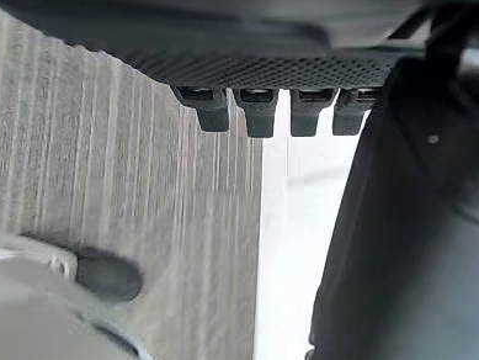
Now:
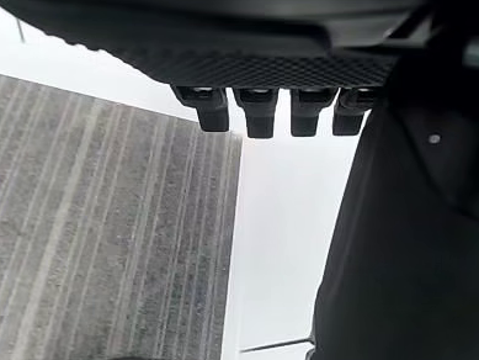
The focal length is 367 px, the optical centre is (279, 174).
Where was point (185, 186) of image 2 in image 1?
hidden
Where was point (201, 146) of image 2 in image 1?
hidden
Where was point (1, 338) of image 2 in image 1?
[91, 169]
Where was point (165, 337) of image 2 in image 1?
[219, 173]
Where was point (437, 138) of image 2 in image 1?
on the gripper
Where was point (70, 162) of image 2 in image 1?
hidden
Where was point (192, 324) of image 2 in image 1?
[238, 164]
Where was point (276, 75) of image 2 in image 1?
on the gripper
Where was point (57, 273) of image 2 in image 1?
[124, 116]
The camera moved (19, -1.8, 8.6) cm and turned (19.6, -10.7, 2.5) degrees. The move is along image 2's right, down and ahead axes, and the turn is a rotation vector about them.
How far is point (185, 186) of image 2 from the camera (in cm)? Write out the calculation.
Match in image 1: hidden, so can't triangulate
Depth ≈ 66.9 cm
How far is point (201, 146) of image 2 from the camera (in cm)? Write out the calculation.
Match in image 1: hidden, so can't triangulate
Depth ≈ 71.7 cm
